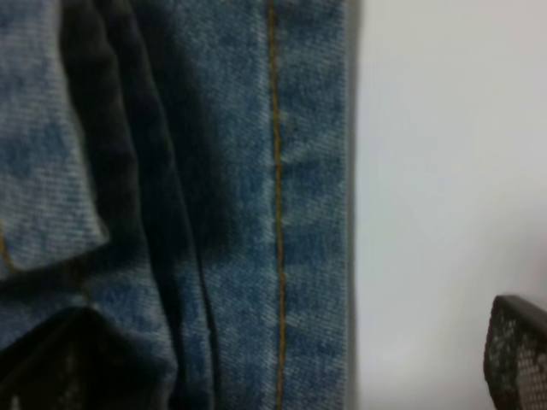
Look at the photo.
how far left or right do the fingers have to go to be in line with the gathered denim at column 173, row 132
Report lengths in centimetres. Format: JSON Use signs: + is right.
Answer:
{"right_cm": -2.5}
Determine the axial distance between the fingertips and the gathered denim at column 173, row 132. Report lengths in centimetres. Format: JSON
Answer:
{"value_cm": 0.7}
